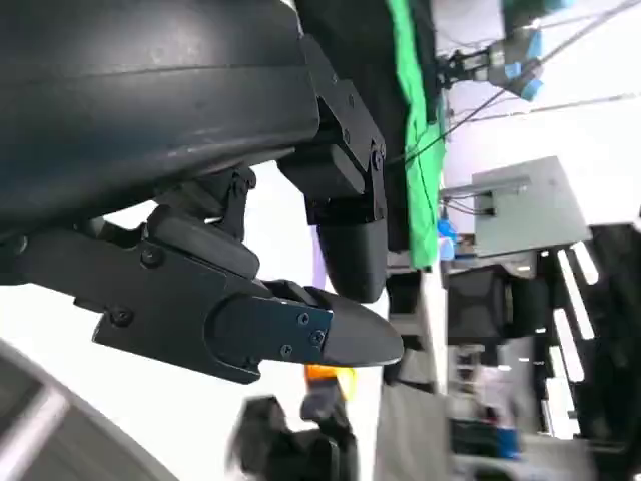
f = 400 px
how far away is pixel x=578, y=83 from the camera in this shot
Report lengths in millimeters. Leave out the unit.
1923
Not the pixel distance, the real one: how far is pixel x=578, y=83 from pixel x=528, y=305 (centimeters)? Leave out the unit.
114.0
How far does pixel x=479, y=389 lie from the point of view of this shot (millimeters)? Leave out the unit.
5066
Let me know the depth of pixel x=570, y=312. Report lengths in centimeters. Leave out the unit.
479.8
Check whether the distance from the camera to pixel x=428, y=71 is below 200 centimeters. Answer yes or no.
yes
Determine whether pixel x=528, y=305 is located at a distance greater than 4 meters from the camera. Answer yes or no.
no
